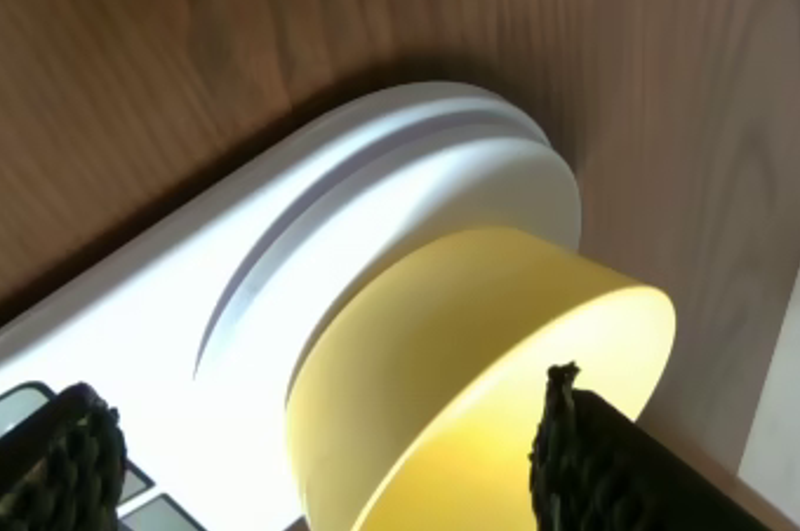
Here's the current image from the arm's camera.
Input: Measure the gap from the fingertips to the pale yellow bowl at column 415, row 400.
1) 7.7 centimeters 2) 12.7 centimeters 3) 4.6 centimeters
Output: 1
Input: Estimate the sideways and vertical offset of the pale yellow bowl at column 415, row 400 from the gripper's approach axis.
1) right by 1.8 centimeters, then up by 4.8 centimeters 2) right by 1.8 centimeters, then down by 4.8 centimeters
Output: 2
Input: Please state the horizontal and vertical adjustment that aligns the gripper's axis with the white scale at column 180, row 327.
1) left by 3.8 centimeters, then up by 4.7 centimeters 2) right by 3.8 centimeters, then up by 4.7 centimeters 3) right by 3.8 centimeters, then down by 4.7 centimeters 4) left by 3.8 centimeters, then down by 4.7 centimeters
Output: 4
